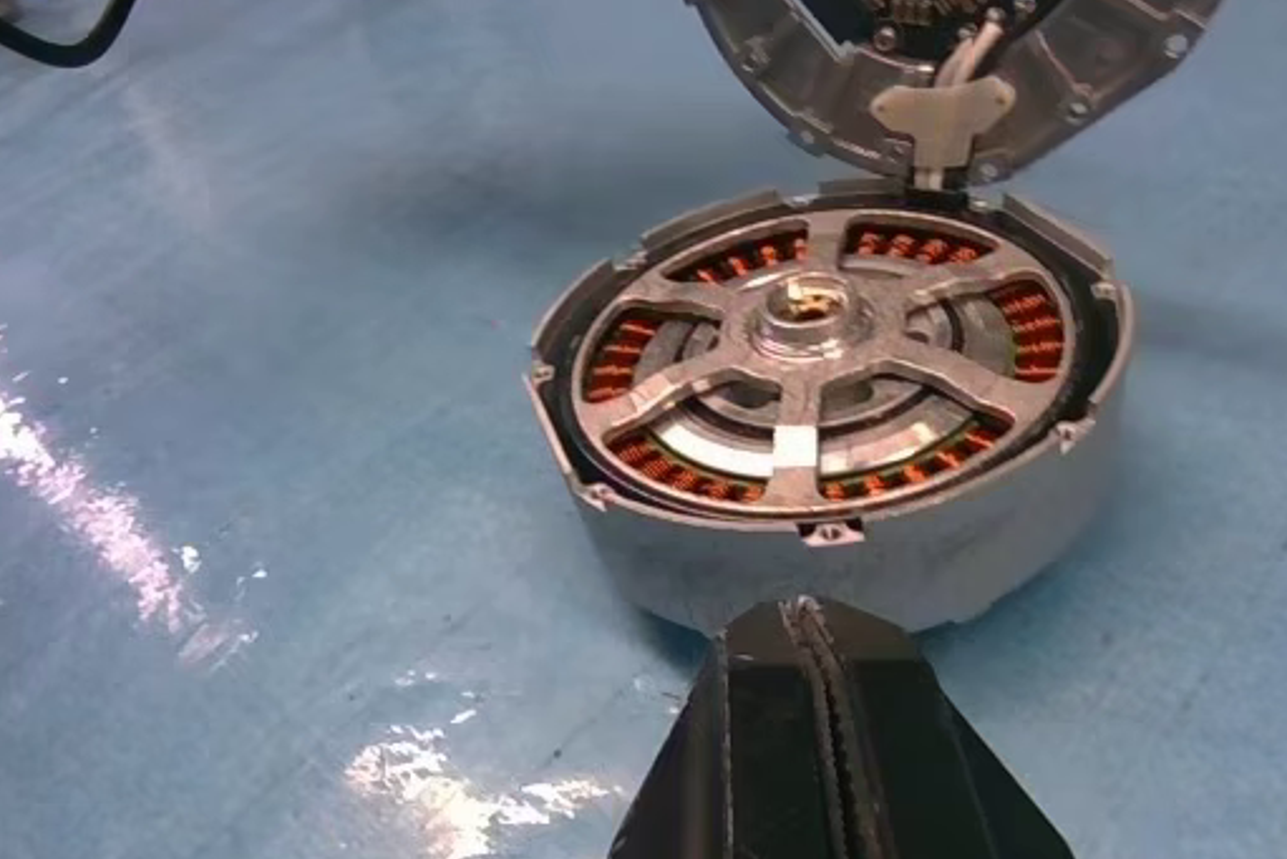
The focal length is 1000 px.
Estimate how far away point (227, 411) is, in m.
0.249
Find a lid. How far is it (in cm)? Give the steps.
Pixel: (925, 49)
Edge pixels: (724, 52), (1187, 52)
Size in the image = 1187 - 724 = 463 px
Real size ~ 7.9 cm
Distance from the camera = focal length * real size / size in the image = 1000 * 7.9 / 463 = 17.1 cm
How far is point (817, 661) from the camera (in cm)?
8.2
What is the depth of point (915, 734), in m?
0.074
